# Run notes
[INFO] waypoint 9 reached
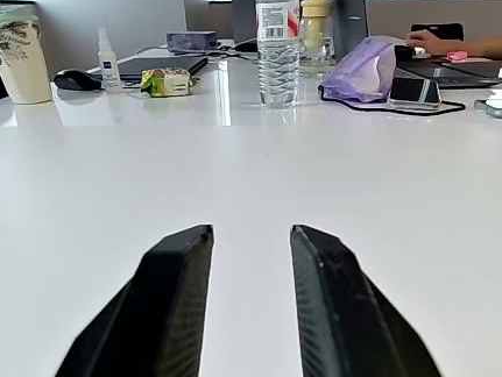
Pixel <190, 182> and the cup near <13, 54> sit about 46.7 centimeters from each other.
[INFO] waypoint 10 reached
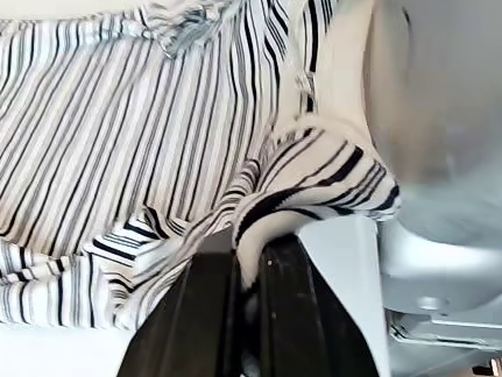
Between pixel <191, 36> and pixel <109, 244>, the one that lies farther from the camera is pixel <191, 36>.
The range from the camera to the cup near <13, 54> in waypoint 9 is 61.3 centimeters.
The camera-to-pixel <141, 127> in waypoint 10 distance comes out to 27.2 centimeters.
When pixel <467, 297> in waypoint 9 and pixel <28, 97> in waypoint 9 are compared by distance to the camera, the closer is pixel <467, 297> in waypoint 9.
